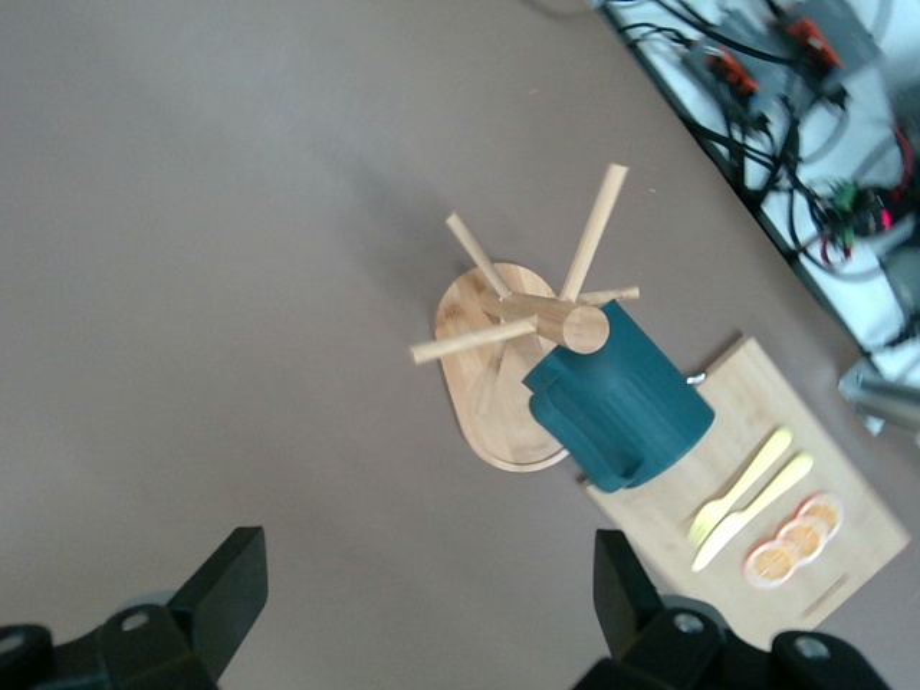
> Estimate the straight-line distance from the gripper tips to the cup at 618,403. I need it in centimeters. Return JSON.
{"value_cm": 19.0}
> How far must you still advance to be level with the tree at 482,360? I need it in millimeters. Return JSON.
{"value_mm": 398}
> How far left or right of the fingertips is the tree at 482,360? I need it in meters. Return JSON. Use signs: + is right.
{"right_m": 0.027}
